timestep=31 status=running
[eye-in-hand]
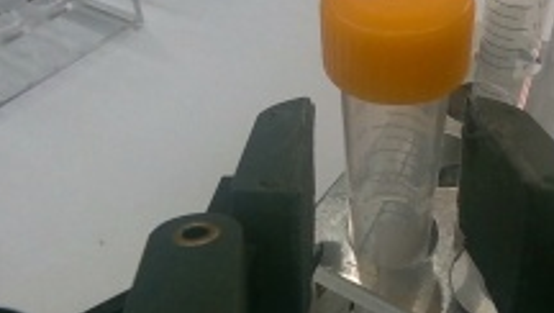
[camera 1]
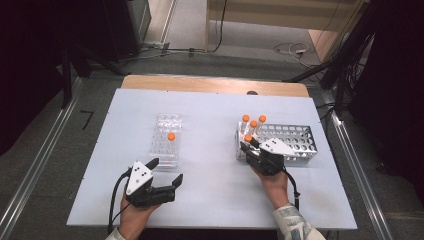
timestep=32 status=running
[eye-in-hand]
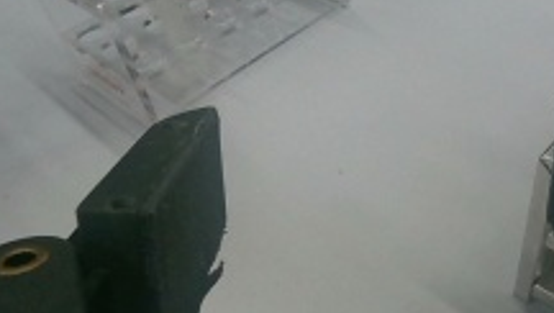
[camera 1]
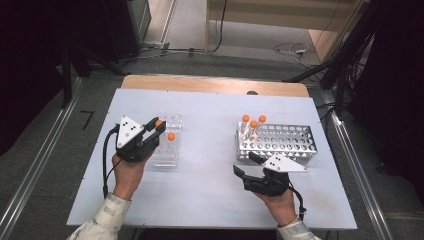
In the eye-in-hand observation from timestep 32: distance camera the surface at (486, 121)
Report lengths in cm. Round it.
26 centimeters
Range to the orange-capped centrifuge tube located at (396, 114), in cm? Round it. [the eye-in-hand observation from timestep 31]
7 centimeters
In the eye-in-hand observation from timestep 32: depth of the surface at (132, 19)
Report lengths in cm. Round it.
27 centimeters
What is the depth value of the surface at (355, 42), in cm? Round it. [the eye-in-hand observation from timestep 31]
7 centimeters
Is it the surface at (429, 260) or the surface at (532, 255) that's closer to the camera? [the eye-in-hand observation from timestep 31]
The surface at (532, 255)
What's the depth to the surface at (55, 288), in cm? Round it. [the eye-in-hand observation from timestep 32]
7 centimeters
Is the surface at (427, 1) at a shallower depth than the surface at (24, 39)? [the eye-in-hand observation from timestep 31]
Yes
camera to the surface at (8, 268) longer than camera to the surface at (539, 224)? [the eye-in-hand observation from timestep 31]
Yes
